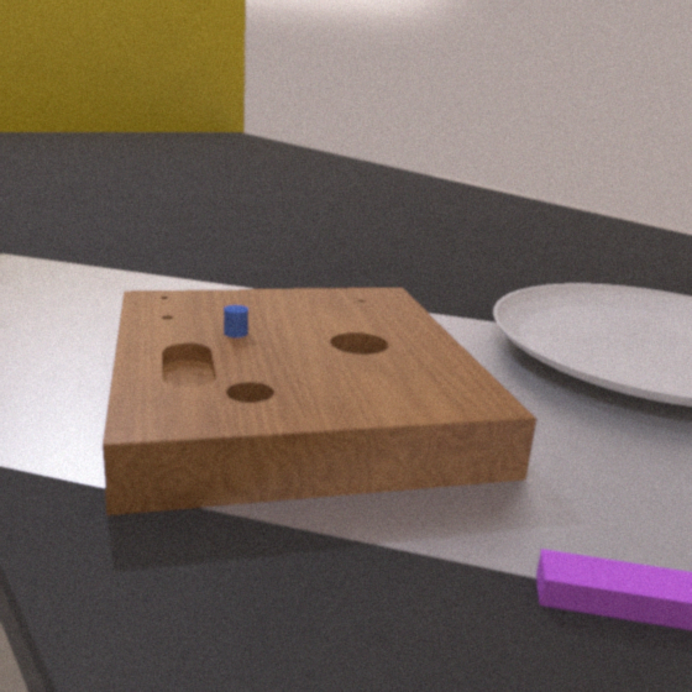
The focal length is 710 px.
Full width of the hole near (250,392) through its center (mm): 21
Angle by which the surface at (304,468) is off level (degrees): 90
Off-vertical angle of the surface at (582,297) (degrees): 61
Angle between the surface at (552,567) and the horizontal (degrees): 0
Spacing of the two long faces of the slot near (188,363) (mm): 24
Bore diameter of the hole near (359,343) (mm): 31
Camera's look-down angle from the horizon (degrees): 22
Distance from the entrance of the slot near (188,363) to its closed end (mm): 9
